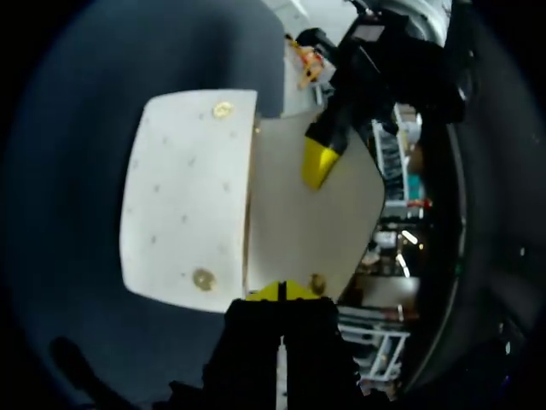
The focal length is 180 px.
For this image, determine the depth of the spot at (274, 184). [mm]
178 mm
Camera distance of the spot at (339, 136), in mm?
124 mm
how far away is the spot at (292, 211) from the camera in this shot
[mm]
165 mm
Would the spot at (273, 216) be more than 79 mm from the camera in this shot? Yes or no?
Yes
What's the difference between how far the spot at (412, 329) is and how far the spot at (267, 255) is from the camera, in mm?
1905 mm
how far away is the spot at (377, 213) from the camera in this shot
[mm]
113 mm
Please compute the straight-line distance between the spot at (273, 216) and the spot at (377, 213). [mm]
96 mm
